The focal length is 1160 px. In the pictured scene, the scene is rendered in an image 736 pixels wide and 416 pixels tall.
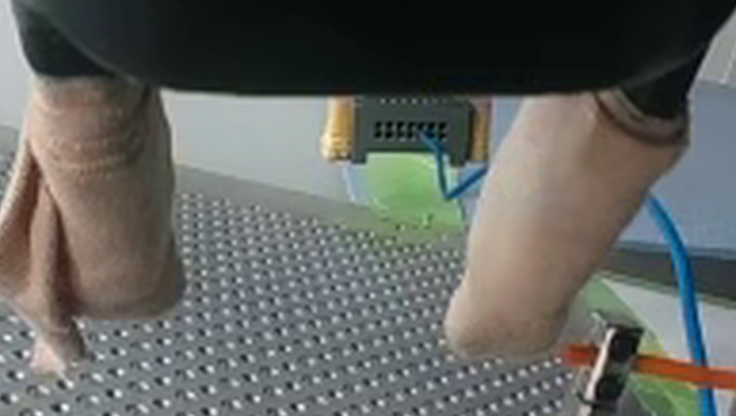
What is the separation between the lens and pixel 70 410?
446 millimetres

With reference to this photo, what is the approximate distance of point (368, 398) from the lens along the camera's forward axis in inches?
21.14

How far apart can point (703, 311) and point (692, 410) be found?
0.219m

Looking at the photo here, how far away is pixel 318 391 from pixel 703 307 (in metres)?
0.418

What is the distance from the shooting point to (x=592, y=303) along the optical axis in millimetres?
787

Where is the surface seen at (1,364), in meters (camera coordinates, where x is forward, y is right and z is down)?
(0.467, -0.151, 0.065)

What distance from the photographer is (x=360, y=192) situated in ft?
2.917

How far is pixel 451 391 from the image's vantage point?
0.574 m

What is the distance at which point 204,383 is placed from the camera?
502 mm

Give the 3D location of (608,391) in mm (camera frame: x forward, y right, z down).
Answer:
(180, 36, 28)

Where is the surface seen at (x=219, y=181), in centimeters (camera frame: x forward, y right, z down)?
(81.5, -10.5, -1.9)

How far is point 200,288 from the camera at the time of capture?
611 mm

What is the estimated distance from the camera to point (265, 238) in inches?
28.39

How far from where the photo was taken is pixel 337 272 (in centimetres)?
69.6
